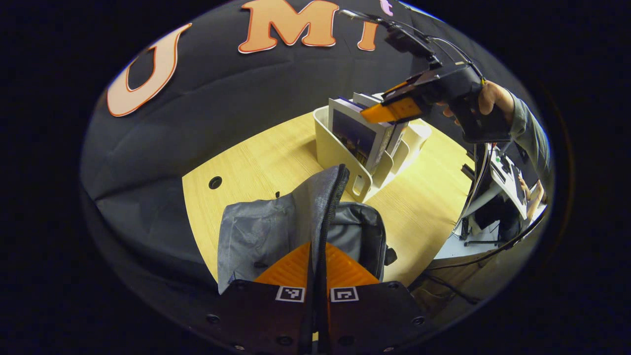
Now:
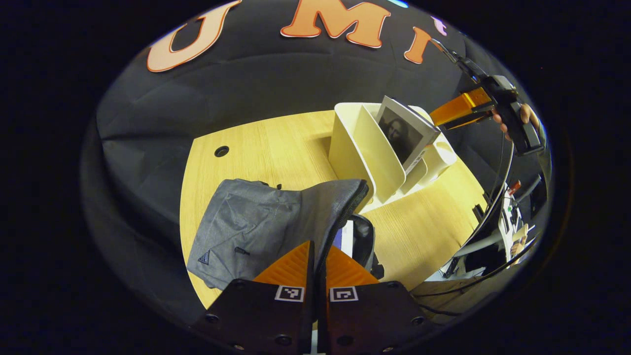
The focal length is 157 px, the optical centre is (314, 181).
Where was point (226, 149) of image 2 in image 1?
[218, 179]
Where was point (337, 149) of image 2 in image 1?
[324, 150]
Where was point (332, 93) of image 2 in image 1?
[301, 99]
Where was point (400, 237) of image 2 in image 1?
[407, 214]
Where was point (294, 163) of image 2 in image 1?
[288, 174]
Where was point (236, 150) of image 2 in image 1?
[229, 177]
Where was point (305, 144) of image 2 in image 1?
[292, 154]
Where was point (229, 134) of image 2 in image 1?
[216, 164]
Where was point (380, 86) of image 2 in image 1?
[343, 81]
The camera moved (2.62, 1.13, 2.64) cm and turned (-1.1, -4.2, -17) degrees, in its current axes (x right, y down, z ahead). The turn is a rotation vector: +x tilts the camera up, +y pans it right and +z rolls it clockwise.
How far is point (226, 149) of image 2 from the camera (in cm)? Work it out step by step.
Match in image 1: (218, 179)
Lens distortion: too large to triangulate
Depth ≈ 49.5 cm
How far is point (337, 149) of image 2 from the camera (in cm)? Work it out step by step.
Match in image 1: (324, 150)
Lens distortion: small
Without the rotation = (324, 150) rotated by (1.1, 4.2, 17) degrees = (345, 153)
Disparity in x = 345 - 337 = 8 px, too small to triangulate
Depth ≈ 39.3 cm
